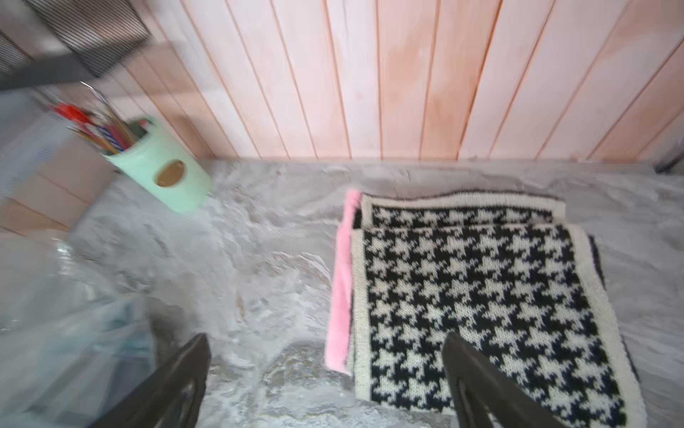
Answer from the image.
Q: In this picture, how far from the camera is the folded houndstooth cloth seen at column 481, row 296? No need to be exact.
A: 229 mm.
Q: Say whether the arm needs to shift left or right to align with the folded houndstooth cloth seen at column 481, row 296.
A: Right.
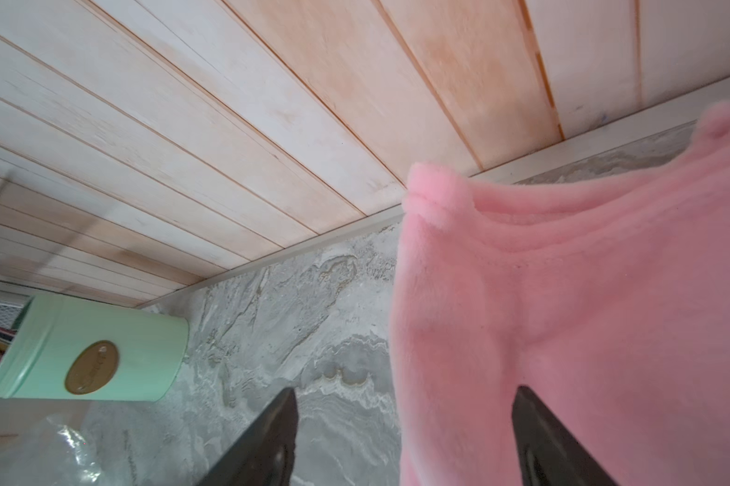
Q: In this picture, how far from the camera is the wall planks seen at column 172, row 122? No need to be exact.
A: 244 mm.
Q: Say whether the arm needs to shift left or right to align with the wall planks seen at column 172, row 122.
A: Left.
